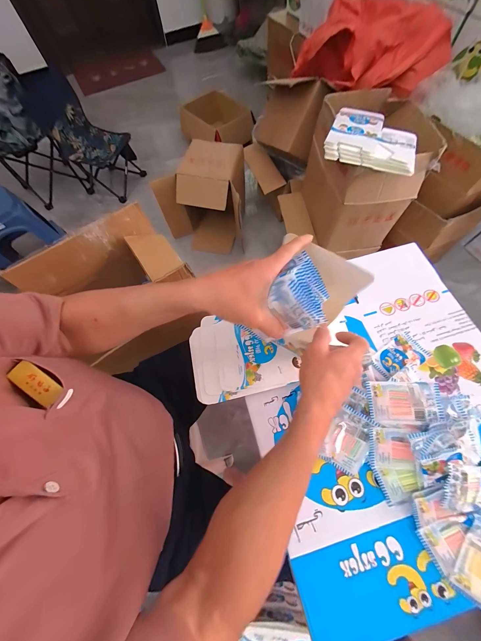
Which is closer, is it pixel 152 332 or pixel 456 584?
pixel 456 584

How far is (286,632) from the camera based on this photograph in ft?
1.416

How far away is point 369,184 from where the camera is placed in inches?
27.25

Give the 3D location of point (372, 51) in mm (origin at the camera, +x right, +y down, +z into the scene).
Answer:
(477, -971, 815)

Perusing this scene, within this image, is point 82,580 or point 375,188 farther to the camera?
point 375,188

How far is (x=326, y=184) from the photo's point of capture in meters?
0.810

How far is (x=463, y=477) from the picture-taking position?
35.8 cm

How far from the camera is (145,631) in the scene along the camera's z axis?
0.203 meters

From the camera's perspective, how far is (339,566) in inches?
14.32

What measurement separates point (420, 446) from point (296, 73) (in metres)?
1.384

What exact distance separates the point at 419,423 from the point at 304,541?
0.845 ft

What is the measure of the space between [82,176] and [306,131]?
1.339 metres

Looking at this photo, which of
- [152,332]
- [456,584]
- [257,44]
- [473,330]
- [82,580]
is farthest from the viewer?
[257,44]

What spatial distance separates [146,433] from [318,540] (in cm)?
32.2

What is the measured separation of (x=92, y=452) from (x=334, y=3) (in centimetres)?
153.0

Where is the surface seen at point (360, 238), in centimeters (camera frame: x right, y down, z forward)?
(47.8, -32.9, 92.5)

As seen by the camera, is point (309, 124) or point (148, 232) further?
point (309, 124)

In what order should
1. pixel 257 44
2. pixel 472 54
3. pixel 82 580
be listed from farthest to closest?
pixel 257 44, pixel 472 54, pixel 82 580

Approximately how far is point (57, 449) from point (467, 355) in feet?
2.163

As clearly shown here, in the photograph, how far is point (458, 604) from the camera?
33.6 cm

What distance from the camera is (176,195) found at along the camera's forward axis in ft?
3.483

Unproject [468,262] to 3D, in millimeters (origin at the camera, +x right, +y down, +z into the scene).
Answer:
(1181, -306, 1204)

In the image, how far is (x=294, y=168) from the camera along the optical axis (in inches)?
45.68
